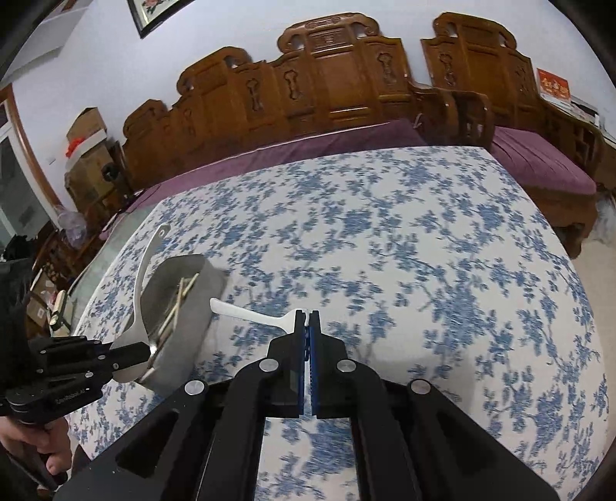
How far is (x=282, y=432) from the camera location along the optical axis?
18.8 cm

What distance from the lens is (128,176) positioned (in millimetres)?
1483

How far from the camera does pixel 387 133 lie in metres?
0.88

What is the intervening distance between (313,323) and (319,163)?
1.710ft

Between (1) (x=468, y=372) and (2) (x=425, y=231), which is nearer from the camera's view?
(1) (x=468, y=372)

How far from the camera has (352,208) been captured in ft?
1.29

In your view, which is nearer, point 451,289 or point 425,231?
point 451,289

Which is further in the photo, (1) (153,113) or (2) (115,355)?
(1) (153,113)

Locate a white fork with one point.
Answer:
(246,314)

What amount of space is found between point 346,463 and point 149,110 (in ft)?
6.51

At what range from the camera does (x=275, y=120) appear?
1.10m

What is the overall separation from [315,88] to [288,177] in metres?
0.79

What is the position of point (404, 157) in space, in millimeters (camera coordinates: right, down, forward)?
(226, -238, 480)

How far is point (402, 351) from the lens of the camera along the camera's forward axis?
21.5 cm

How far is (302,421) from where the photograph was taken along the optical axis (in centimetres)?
19.2

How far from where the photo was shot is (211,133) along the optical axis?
121.6 cm

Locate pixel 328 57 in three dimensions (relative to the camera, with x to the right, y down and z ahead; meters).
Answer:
(0.110, -1.002, 0.850)

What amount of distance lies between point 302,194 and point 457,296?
0.35m
